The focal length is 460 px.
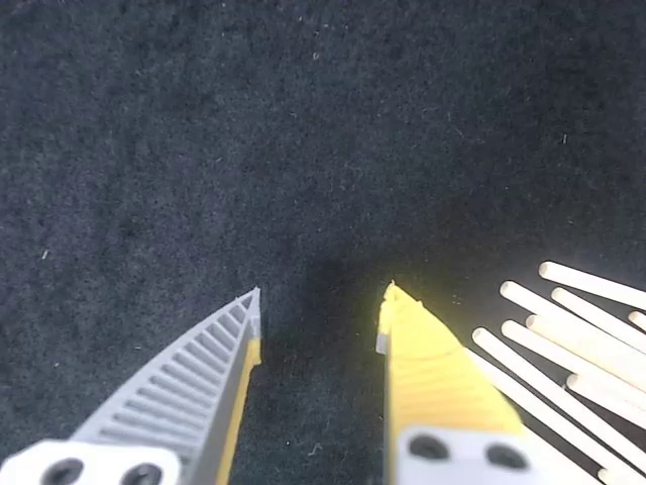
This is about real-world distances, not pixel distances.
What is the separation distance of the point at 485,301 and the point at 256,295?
7.3cm

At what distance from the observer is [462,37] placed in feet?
0.44

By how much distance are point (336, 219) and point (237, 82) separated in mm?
50

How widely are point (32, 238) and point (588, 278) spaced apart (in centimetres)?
17.1

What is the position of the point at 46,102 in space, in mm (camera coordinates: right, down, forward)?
(-76, -39, 133)

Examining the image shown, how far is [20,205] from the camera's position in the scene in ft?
0.45

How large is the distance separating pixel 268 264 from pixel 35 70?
0.09 meters

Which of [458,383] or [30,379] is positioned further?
[30,379]

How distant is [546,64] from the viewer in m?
0.14

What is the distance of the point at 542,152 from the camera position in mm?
141

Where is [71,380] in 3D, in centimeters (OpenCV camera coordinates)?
(-7.5, 4.5, 14.5)

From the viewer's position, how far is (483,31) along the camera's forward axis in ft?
0.44

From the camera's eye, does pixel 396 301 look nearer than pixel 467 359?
No

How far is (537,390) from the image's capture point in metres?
0.15

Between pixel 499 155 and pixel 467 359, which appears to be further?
pixel 499 155

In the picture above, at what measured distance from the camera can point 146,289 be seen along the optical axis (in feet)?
0.47

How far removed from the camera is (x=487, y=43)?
13.6cm

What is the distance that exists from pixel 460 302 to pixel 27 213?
0.443 feet

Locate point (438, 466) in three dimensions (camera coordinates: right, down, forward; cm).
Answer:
(2.1, 3.7, 7.4)

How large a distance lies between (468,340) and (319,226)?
61 millimetres

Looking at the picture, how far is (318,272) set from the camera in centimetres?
14.3
